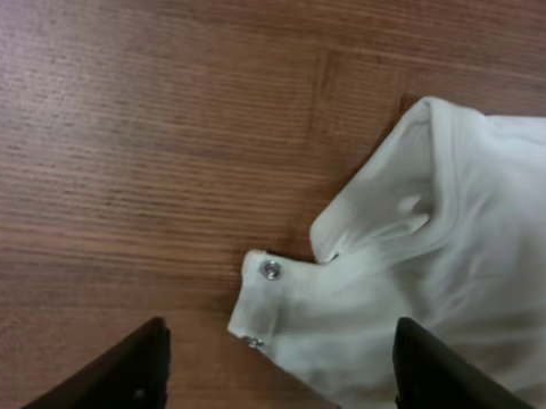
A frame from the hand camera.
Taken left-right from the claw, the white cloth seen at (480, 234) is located 3.8 inches to the right.
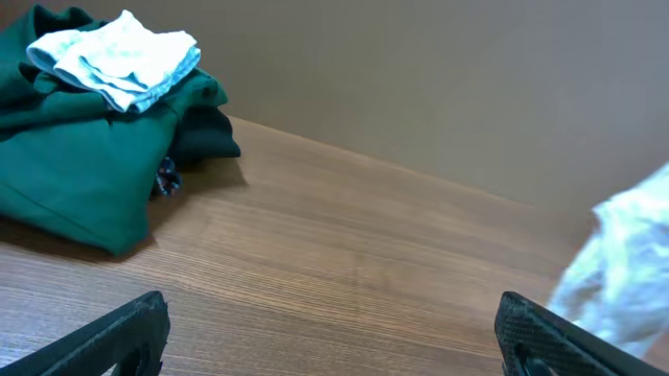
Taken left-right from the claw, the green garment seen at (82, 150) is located 8.4 inches to the left.
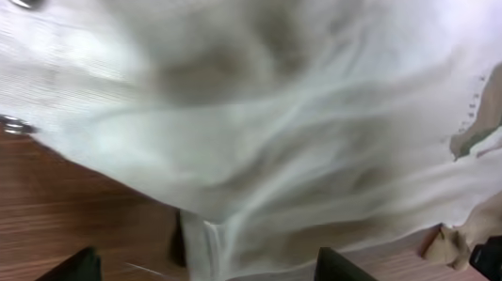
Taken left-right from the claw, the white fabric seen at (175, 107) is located 0.4 inches to the left.
